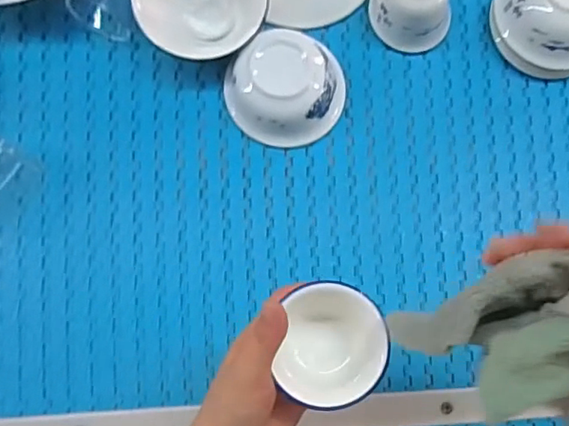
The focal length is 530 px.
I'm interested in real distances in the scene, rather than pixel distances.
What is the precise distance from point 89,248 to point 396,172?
11.27 inches

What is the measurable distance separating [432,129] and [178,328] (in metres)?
0.30

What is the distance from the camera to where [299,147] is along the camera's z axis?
521mm

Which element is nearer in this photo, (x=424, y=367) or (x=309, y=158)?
(x=424, y=367)

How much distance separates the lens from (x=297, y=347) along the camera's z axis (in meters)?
0.36

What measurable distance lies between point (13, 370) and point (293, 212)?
0.28 m

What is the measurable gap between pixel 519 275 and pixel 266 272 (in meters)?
0.27

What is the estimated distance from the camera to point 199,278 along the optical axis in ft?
1.63

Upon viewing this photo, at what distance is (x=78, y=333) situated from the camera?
1.627 ft

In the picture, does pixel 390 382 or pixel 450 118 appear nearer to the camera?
pixel 390 382

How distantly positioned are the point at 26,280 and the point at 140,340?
0.370 ft

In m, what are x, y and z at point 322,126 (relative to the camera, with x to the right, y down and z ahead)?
(0.040, -0.078, 0.518)

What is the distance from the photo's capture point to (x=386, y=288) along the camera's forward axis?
1.570 ft

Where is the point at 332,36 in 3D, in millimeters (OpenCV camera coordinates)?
(52, -166, 551)

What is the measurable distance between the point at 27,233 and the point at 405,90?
1.207 ft

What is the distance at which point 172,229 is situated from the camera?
1.681 ft

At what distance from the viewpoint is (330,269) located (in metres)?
0.49

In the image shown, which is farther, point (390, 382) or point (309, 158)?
point (309, 158)

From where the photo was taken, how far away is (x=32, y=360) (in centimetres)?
49.5

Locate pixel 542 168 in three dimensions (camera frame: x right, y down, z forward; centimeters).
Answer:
(25.2, -4.4, 49.7)

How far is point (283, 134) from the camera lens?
509 mm
